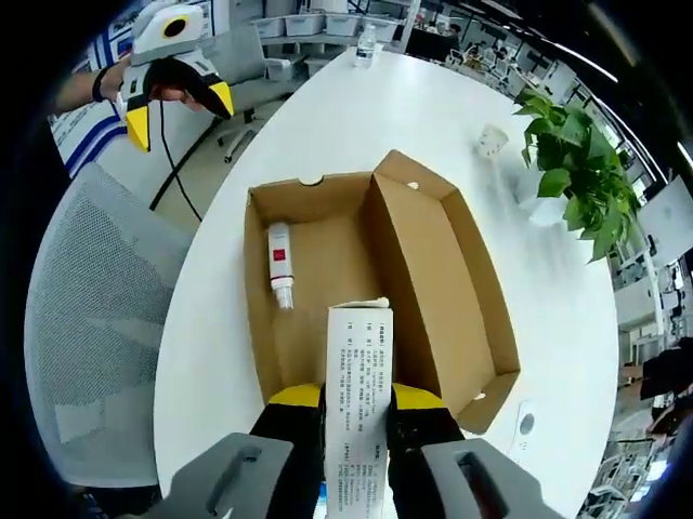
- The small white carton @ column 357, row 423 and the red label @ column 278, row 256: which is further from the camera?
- the red label
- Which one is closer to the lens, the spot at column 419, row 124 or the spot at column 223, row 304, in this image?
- the spot at column 223, row 304
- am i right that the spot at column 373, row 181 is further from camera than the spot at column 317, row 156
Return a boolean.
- false
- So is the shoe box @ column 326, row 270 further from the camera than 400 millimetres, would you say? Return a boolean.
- false
